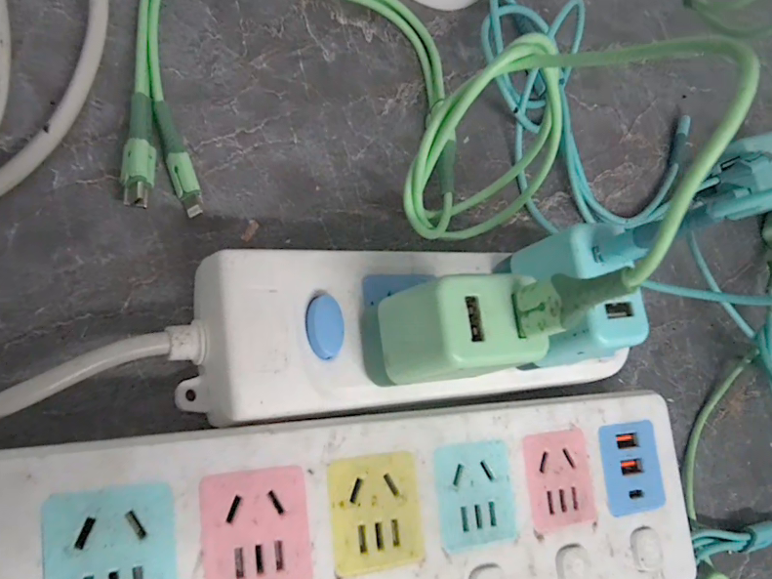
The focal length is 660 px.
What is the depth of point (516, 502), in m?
0.24
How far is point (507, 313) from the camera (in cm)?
19.1
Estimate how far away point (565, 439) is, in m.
0.25
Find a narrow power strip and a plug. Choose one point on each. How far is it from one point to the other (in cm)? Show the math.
Narrow power strip: at (296, 558), depth: about 19.4 cm
Plug: at (452, 331), depth: about 18.2 cm
Gap in the image plane: about 7.7 cm
Depth gap = 19.4 - 18.2 = 1.2 cm
Straight-line distance = sqrt(gap in the image plane^2 + depth gap^2) = sqrt(7.7^2 + 1.2^2) = 7.8 cm
